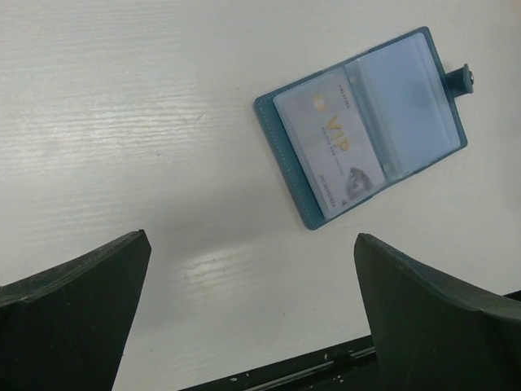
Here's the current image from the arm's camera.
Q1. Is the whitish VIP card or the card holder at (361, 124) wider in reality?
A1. card holder

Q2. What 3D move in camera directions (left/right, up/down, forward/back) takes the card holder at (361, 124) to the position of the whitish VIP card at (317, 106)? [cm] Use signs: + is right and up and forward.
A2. -3.4, 1.0, -1.1

